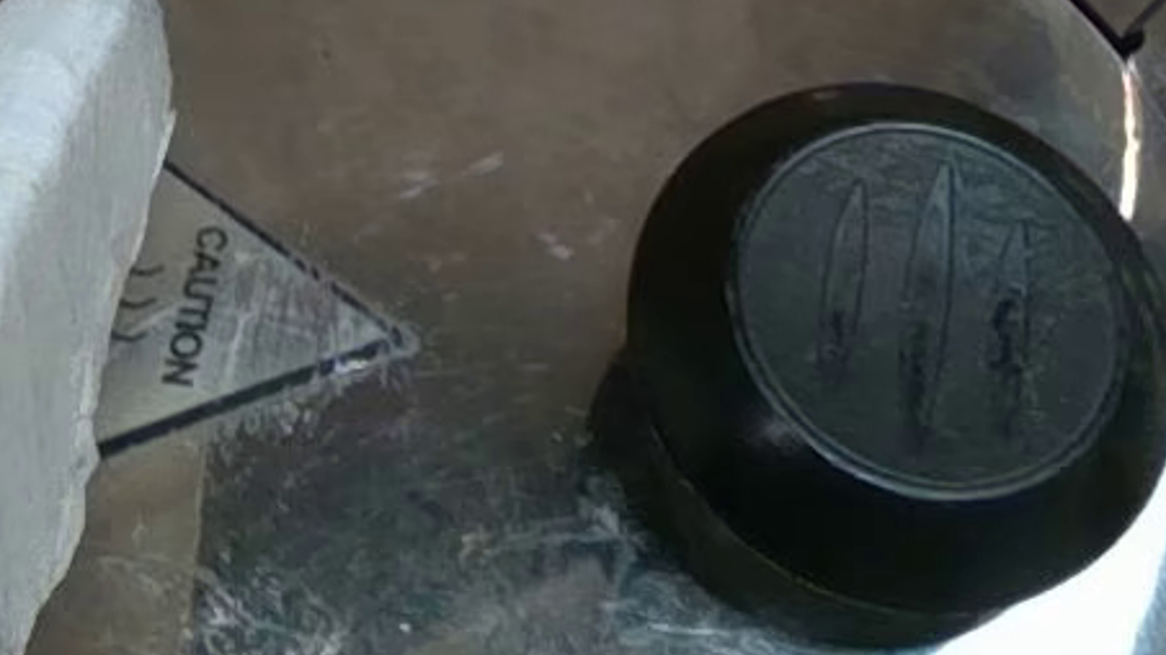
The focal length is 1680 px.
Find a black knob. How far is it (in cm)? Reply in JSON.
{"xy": [883, 419], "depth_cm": 13.0}
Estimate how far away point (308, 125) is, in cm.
16.5
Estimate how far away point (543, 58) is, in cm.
17.3
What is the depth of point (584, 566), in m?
0.145
